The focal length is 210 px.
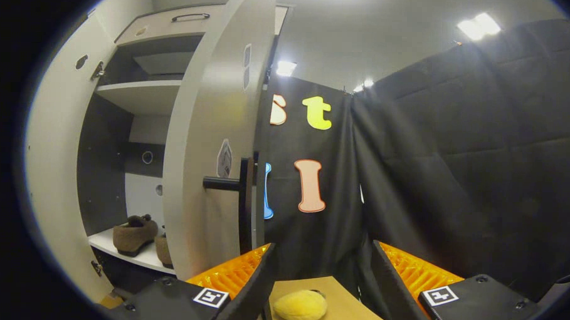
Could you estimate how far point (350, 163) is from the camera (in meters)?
1.178

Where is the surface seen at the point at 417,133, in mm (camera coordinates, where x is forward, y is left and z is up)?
(768, -600, 145)

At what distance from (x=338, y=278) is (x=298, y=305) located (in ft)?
1.928

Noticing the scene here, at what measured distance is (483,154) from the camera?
17.92 inches

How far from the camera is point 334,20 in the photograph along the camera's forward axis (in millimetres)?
1040

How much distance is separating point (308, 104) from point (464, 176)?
1.030m

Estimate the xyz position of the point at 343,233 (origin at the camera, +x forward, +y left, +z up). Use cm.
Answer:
(106.0, -32.3, -48.5)

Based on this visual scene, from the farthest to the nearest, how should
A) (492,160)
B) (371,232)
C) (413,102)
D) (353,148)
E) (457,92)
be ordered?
(353,148), (371,232), (413,102), (457,92), (492,160)

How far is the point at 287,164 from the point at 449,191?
0.820 metres

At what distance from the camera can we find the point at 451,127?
59.9 cm

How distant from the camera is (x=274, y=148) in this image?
3.684 ft

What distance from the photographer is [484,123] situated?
17.78 inches

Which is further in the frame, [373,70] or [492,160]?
[373,70]

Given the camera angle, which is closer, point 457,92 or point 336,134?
point 457,92

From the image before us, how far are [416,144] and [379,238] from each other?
58.1 cm

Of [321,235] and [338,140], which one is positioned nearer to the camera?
[321,235]

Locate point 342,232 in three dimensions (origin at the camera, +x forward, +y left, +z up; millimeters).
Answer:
(1060, -315, -479)

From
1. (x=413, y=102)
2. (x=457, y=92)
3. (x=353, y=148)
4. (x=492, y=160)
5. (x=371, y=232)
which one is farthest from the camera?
(x=353, y=148)

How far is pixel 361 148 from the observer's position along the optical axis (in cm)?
115.3

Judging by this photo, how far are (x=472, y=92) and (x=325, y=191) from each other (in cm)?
95.6

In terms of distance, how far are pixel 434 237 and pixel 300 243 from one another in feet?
2.267

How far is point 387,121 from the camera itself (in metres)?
0.970

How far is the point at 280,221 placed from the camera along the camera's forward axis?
1024 mm
